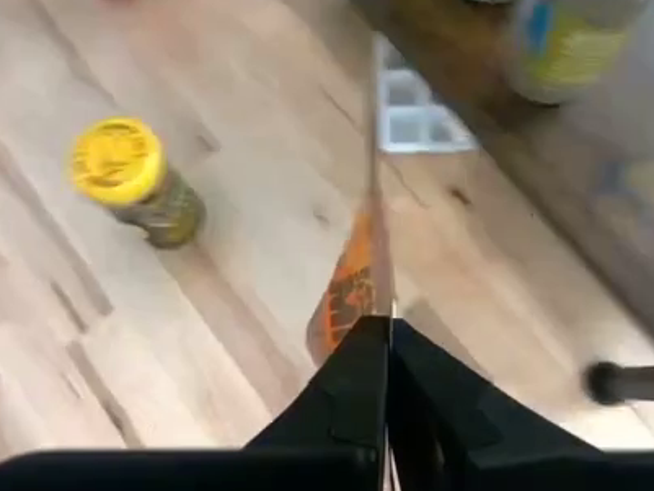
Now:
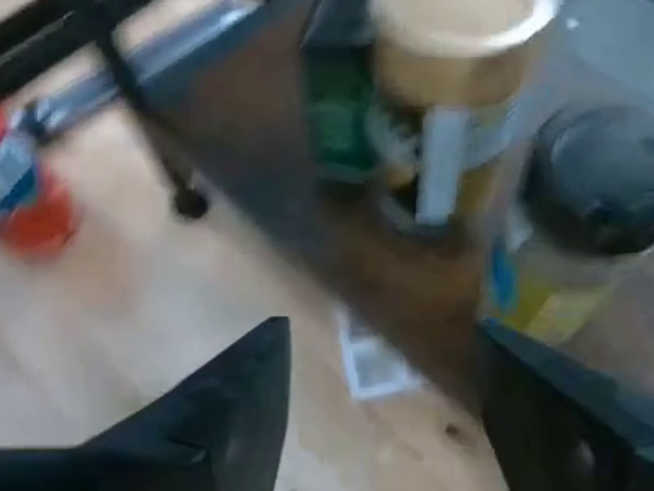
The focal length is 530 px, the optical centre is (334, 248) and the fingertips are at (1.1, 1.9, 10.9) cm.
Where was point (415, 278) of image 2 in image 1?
[461, 37]
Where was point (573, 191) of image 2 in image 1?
out of view
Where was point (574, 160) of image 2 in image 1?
out of view
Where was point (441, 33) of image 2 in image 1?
out of view
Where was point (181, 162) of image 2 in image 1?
out of view
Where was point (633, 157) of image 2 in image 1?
out of view
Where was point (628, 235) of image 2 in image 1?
out of view
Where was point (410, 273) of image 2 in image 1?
[457, 32]
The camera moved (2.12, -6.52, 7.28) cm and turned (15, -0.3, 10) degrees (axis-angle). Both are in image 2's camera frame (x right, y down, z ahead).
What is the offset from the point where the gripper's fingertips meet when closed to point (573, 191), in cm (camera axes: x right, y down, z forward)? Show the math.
Match in image 1: out of view, so can't triangulate
Depth by eye ≈ 14.0 cm
Right of the camera = (x − centre x) × depth / focal length = (573 − 334) × 14.0 / 530 = 6.3 cm
Down from the camera = (y − centre y) × depth / focal length = (191 − 248) × 14.0 / 530 = -1.5 cm
Offset = (right, down, depth) − fingertips = (6.3, -1.5, 14.0) − (1.1, 1.9, 10.9) = (5.2, -3.4, 3.1) cm
Is that point where the fingertips would close? no
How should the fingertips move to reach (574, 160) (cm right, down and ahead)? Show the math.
Match in image 1: out of view, so can't triangulate
Depth by eye ≈ 14.4 cm
Right of the camera = (x − centre x) × depth / focal length = (574 − 334) × 14.4 / 530 = 6.5 cm
Down from the camera = (y − centre y) × depth / focal length = (160 − 248) × 14.4 / 530 = -2.4 cm
Offset = (right, down, depth) − fingertips = (6.5, -2.4, 14.4) − (1.1, 1.9, 10.9) = (5.4, -4.3, 3.5) cm
Is that point where the fingertips would close? no
